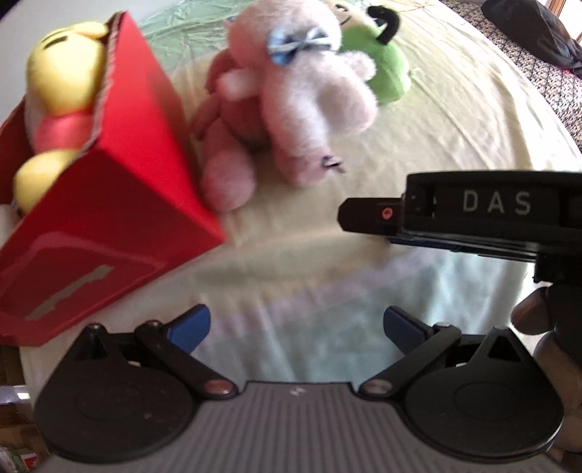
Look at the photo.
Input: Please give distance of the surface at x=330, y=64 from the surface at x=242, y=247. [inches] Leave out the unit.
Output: 5.3
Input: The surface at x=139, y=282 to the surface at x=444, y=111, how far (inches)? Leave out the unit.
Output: 11.7
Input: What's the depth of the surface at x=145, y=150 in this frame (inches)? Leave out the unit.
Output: 4.3
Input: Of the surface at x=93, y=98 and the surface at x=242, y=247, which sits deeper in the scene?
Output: surface at x=242, y=247
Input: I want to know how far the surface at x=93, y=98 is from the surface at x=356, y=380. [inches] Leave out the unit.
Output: 8.8
